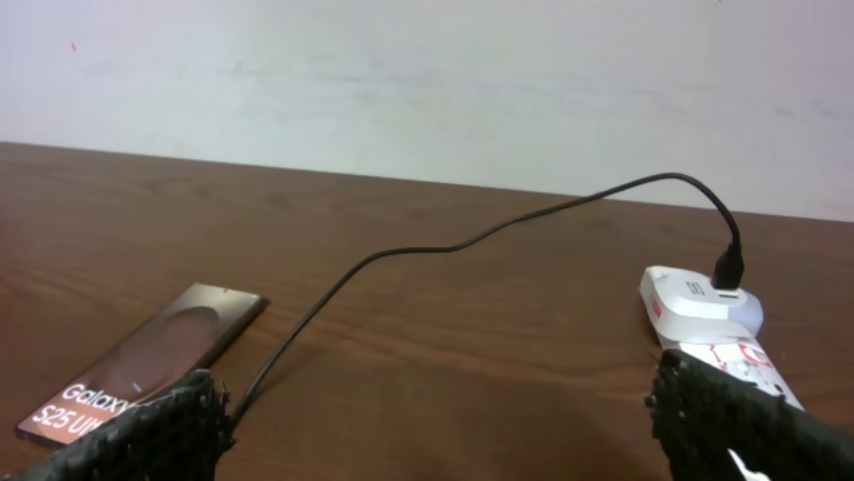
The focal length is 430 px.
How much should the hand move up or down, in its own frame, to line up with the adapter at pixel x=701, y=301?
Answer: down by 3.8 in
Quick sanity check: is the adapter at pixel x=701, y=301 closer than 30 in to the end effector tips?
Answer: yes
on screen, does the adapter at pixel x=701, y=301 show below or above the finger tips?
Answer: above
